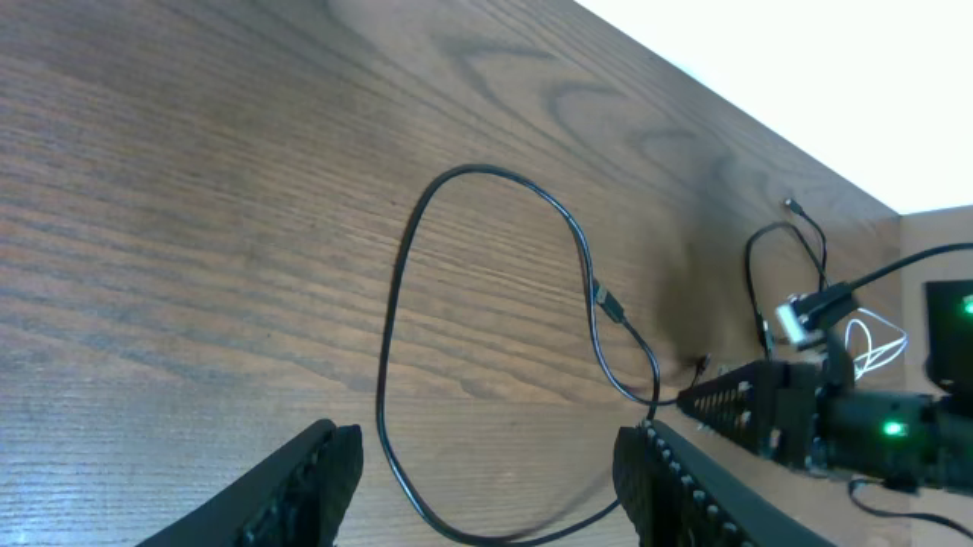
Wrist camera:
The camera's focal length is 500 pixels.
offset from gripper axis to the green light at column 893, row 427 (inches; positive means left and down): -10, 6
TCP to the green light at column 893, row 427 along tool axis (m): 0.15
